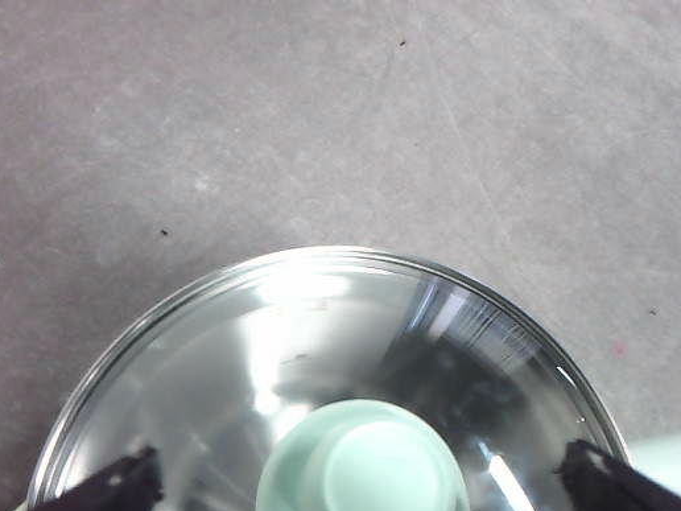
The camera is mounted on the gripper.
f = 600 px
### Suppose you trimmed away the left half of the picture. Would most of the lid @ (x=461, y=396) remain?
yes

### If a depth cutoff kept only the closer of the mint-green knob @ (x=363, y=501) and the lid, would the mint-green knob be kept?
yes

